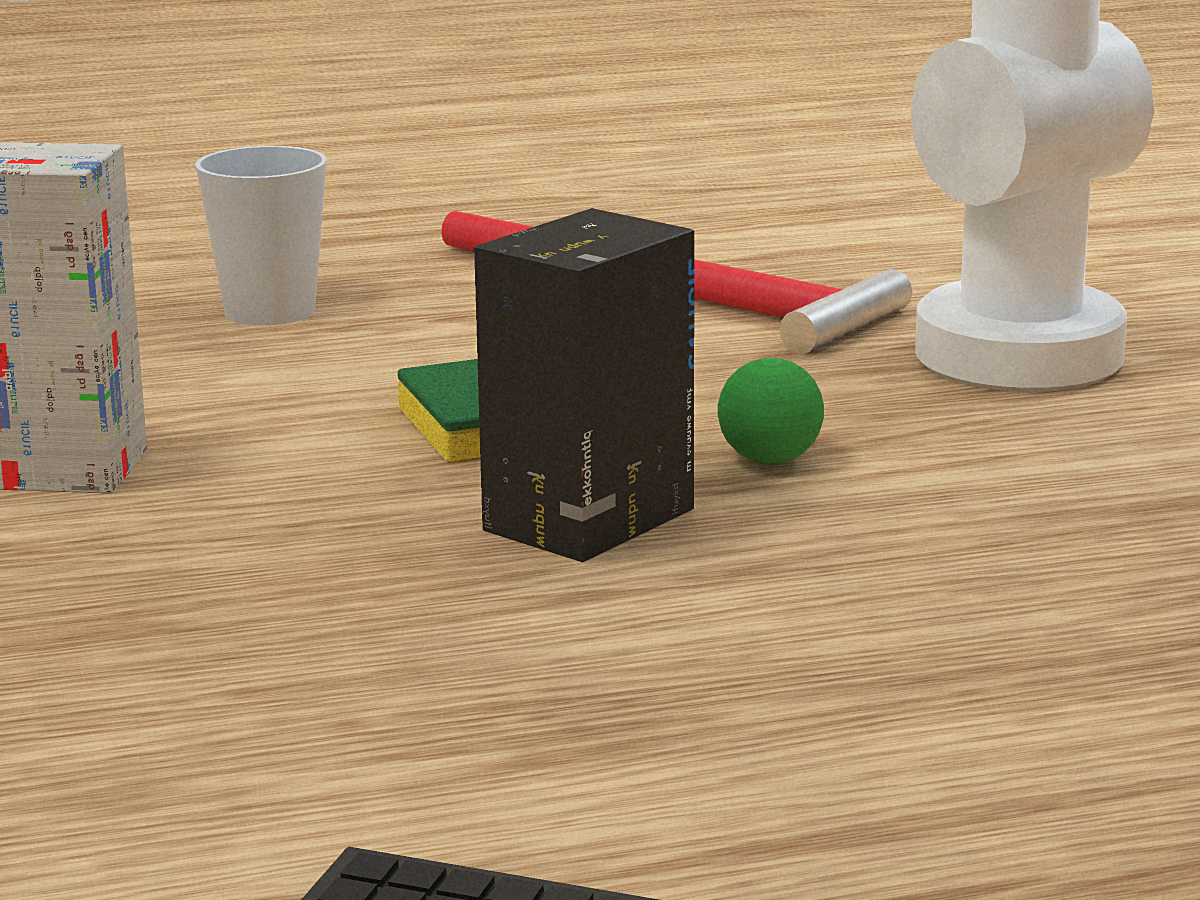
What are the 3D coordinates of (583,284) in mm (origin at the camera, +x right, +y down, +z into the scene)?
(-8, -77, 1172)

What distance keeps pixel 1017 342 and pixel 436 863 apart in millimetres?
628

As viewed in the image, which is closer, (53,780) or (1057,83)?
(53,780)

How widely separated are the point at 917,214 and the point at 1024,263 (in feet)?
1.219

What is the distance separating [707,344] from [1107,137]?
0.895 ft

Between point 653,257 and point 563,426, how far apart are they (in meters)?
0.093

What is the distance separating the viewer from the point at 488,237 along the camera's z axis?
1.704 meters

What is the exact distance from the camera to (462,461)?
53.18 inches

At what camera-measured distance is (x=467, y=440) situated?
134.6 cm

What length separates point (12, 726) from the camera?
1063mm

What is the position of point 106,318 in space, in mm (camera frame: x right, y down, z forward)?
(-254, -68, 1291)

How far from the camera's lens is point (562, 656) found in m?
1.121

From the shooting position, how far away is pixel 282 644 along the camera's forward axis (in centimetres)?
113.7

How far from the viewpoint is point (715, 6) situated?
2.563 m

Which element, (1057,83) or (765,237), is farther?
(765,237)

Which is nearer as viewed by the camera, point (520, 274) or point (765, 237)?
point (520, 274)

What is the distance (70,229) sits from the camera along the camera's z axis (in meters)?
1.263

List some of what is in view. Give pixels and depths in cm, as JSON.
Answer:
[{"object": "cup", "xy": [265, 229], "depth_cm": 155.0}]
